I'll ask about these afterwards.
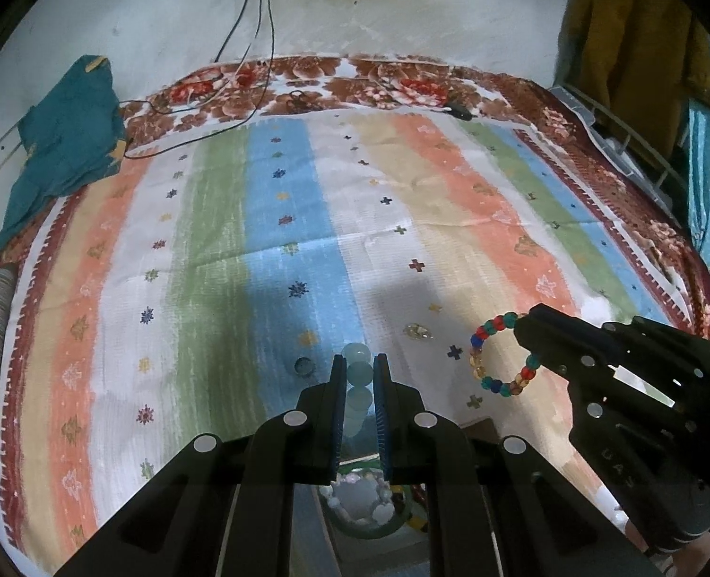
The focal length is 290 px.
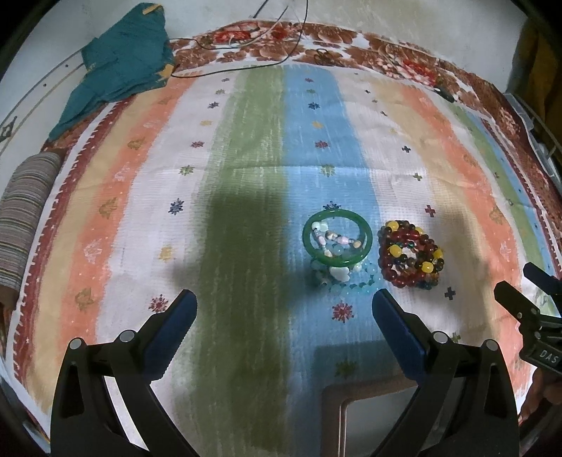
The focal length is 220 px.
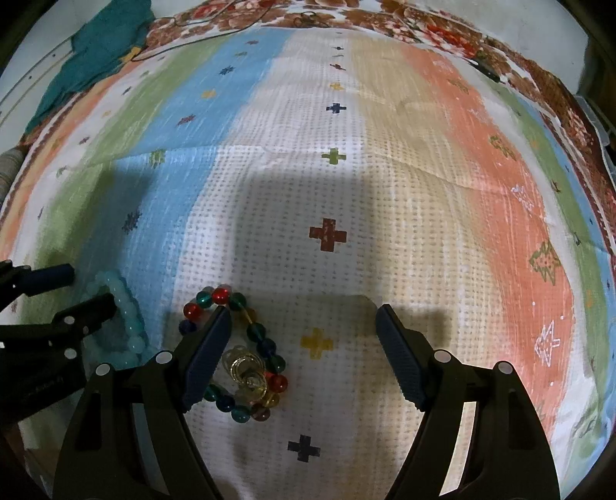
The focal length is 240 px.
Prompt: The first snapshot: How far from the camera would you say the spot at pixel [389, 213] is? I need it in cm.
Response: 39.2

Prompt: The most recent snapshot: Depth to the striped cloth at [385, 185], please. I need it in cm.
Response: 14.1

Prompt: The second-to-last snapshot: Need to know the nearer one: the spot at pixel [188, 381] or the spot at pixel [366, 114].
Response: spot at pixel [188, 381]

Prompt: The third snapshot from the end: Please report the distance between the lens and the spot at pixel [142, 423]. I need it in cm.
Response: 20.8

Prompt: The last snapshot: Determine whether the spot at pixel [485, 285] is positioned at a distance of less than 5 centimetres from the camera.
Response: no

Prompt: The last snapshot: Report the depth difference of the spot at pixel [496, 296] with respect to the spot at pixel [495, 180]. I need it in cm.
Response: -3.7

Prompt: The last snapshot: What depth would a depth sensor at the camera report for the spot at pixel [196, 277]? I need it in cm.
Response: 12.1

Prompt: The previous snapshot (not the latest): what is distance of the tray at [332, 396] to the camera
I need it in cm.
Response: 15.4

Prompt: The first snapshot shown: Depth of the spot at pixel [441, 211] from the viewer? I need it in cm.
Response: 40.5

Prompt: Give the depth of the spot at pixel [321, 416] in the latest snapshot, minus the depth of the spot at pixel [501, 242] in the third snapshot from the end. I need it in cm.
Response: -29.0

